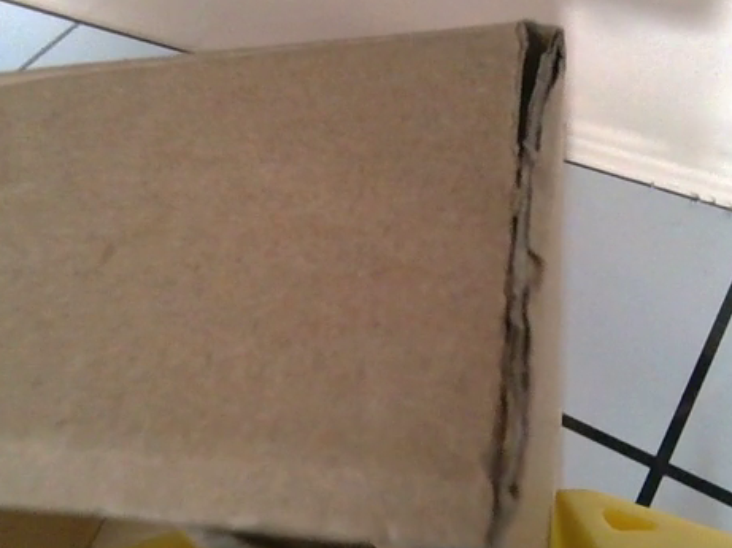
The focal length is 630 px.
For the log: distance between the surface at <632, 272> and the surface at <151, 13>? (Unit: inches) A rough figure will do. 11
Is it the surface at <664, 505> or the surface at <23, 61> that's farther from the camera? surface at <23, 61>
I'd like the distance from the camera to the surface at <632, 272>. (Unit: inches) A rough figure will do. 8
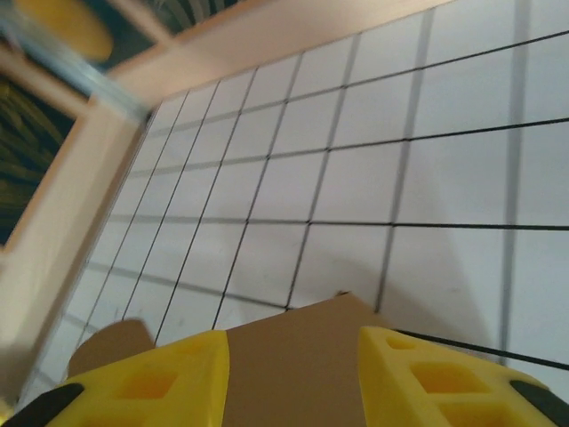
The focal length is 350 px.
For the log: distance between the surface at <244, 51> and the surface at <307, 193>? (Unit: inches) A rough figure will do. 13
Is it the surface at <532, 255> or the surface at <159, 43> that's farther from the camera? surface at <159, 43>
I'd like the distance from the camera to the surface at <399, 144>. (Unit: inches) A rough figure will do. 15
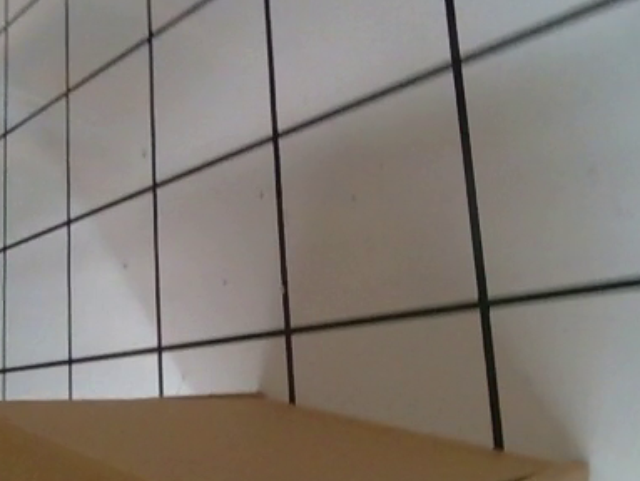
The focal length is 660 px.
For the log: distance between the surface at <289, 221> and the surface at <314, 2>? (Unit: inches) A rough figure will do. 4
Is it the surface at <238, 214> or the surface at <390, 244> that's farther from the camera? surface at <238, 214>
I'd like the distance from the camera to the surface at <114, 232>. (Unit: inches) A rough figure will do. 17
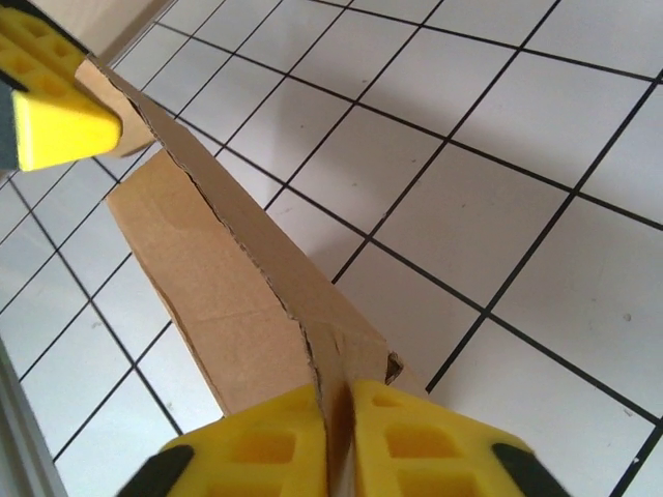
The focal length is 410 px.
For the log: distance between the surface at <337, 126> and the surface at <297, 161>? (Unit: inches) A rough figure will do. 2
Is it the surface at <491, 296> or the surface at <414, 79> that's farther from the camera? surface at <414, 79>
I'd like the distance from the camera to the surface at <484, 318>. (Unit: inches) A rough figure will do. 10
